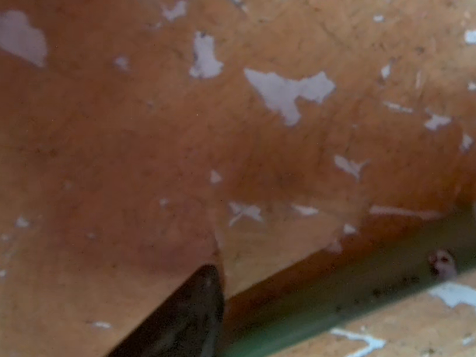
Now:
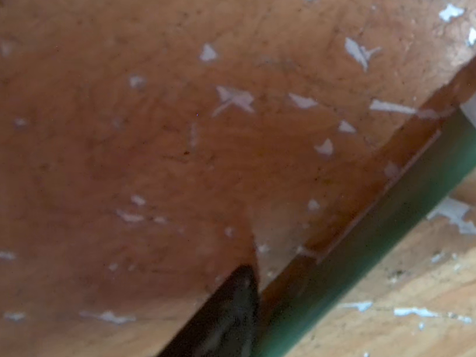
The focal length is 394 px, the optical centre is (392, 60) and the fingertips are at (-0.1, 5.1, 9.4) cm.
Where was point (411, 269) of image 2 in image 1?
[441, 348]
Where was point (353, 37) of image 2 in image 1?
[340, 153]
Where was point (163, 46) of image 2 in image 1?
[178, 175]
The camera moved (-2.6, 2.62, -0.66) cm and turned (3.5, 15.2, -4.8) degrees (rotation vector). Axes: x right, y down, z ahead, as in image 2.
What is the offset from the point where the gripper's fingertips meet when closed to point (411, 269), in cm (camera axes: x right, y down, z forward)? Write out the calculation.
Match in image 1: (441, 348)
Lens distortion: small
With the camera's turn undone = (441, 348) rotated by (-3.5, -15.2, 4.8) degrees = (309, 389)
Disparity in y = 389 - 269 = 120 px
Pixels from centre = 389 - 60 = 329 px
Depth = (focal length * move down - pixels from centre * move ahead) / disparity = (394 * 2.62 - 329 * (-0.66)) / 120 = (1032.28 - (-217.14)) / 120 = 1249.42 / 120 = 10.4 cm
Right of the camera: about 0.5 cm
Down from the camera: about 5.2 cm
From the fingertips = (right, down, depth) - fingertips = (0.5, 5.2, 10.4) - (-0.1, 5.1, 9.4) = (0.6, 0.1, 1.0) cm
Between the fingers? maybe
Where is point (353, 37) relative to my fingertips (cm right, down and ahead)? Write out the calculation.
Match in image 1: (340, 153)
Lens distortion: small
With the camera's turn undone = (340, 153) rotated by (-3.5, -15.2, 4.8) degrees = (215, 178)
Disparity in y = 178 - 37 = 141 px
Pixels from centre = 178 - 60 = 118 px
Depth = (focal length * move down - pixels from centre * move ahead) / disparity = (394 * 2.62 - 118 * (-0.66)) / 141 = (1032.28 - (-77.88)) / 141 = 1110.16 / 141 = 7.9 cm
Right of the camera = (x - centre x) * depth / focal length = (353 - 392) * 7.9 / 394 = -0.8 cm
Down from the camera = (y - centre y) * depth / focal length = (37 - 60) * 7.9 / 394 = -0.5 cm
From the fingertips = (right, down, depth) - fingertips = (-0.8, -0.5, 7.9) - (-0.1, 5.1, 9.4) = (-0.7, -5.6, -1.5) cm
Between the fingers? no
